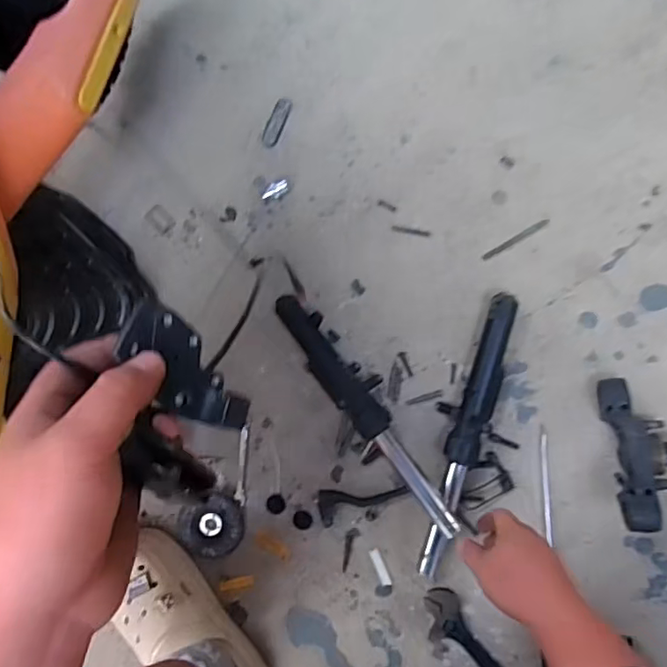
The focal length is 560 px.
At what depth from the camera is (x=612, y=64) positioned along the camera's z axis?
28.89 inches

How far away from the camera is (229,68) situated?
80.5cm

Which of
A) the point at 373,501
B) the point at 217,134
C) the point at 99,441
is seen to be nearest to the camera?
the point at 99,441

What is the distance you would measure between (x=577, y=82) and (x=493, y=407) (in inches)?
17.26

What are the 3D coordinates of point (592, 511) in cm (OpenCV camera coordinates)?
(31.8, 21.8, 69.2)

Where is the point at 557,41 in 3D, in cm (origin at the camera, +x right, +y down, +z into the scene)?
(29.4, -38.3, 74.2)

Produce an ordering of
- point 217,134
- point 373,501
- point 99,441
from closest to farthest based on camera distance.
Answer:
1. point 99,441
2. point 373,501
3. point 217,134

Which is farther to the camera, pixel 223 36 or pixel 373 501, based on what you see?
pixel 223 36

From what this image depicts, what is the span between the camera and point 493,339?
0.69m

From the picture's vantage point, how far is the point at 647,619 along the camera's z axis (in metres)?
0.67

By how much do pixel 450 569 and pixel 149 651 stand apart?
14.79 inches

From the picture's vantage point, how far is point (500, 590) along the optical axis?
0.48 m

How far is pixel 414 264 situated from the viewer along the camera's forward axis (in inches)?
29.43

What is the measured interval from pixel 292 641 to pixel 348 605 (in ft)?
0.28

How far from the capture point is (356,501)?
0.72m

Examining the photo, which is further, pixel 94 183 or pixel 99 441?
pixel 94 183

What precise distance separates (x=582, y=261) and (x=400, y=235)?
0.764 feet

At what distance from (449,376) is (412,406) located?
6.1 centimetres

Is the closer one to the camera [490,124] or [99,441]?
[99,441]

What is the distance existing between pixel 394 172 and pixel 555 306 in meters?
0.27

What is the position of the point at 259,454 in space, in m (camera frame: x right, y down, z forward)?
(-0.099, 0.161, 0.751)

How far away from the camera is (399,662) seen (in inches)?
27.94

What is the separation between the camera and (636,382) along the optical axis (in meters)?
0.70
